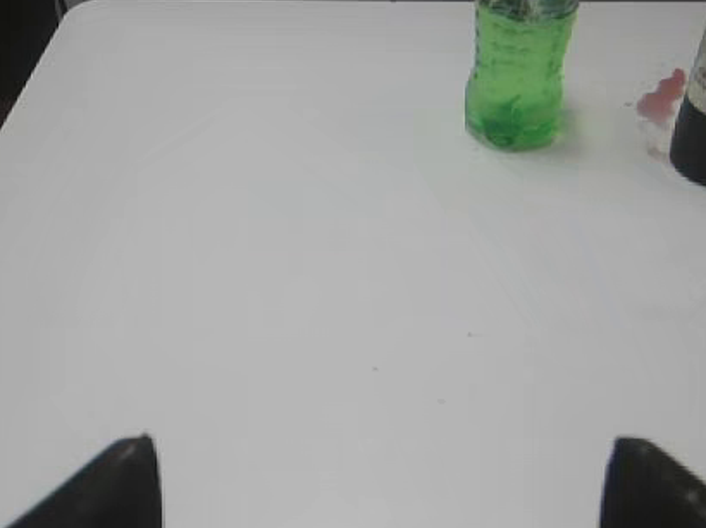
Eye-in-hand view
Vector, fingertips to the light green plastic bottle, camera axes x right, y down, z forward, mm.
(87, -171, 335)
